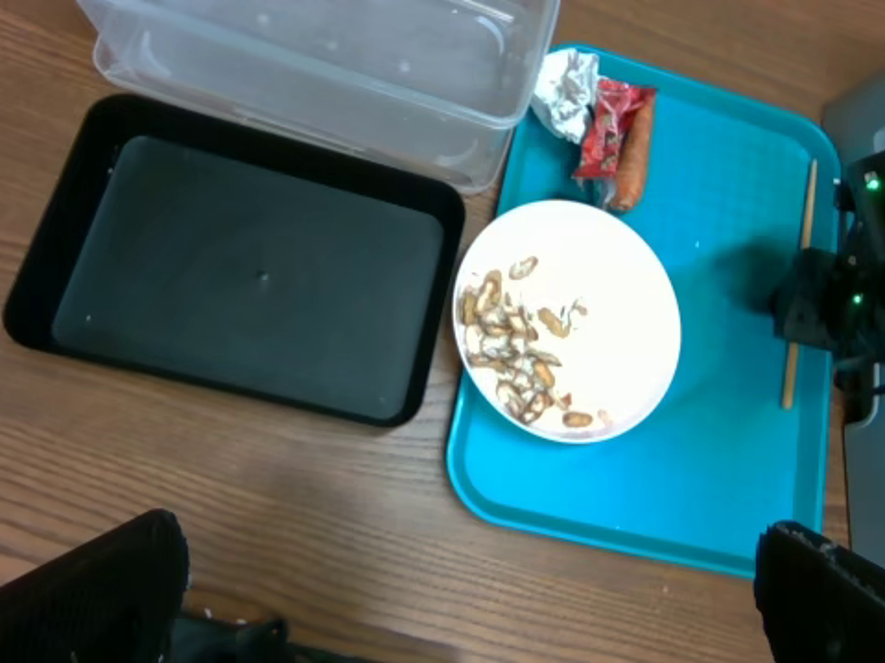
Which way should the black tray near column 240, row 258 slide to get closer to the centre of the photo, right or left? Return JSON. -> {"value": "right"}
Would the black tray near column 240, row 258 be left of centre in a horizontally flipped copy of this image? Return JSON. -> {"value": "no"}
